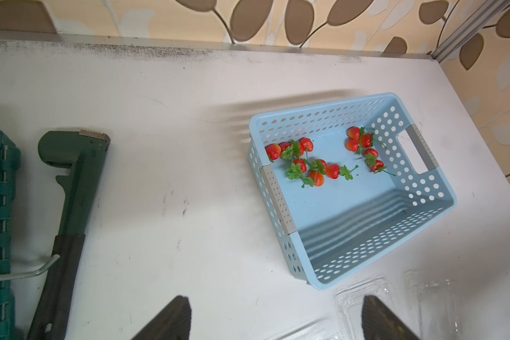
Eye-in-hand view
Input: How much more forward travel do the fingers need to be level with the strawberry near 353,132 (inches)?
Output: about 13.8 inches
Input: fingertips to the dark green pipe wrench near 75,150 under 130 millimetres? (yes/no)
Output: no
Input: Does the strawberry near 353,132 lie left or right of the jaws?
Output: right
